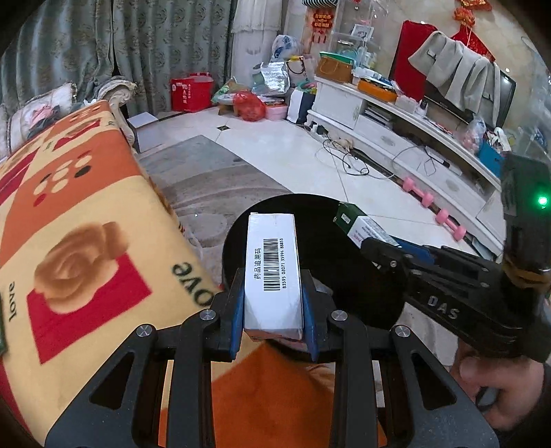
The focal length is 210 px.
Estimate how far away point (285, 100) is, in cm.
170.5
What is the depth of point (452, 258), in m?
0.14
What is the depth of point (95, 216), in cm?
19.1
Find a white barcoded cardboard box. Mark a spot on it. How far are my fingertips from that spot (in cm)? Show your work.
Where the fingertips would meet: at (271, 280), depth ≈ 13.1 cm
White barcoded cardboard box: at (272, 269), depth ≈ 10.9 cm
Forward = object depth − fingertip depth = 10.9 − 13.1 = -2.2 cm
Right of the fingertips ≈ 0.0 cm
Down from the fingertips ≈ -1.2 cm
Straight-line distance = √(forward² + right² + down²) = √((-2.2)² + 0.0² + (-1.2)²) = 2.5 cm
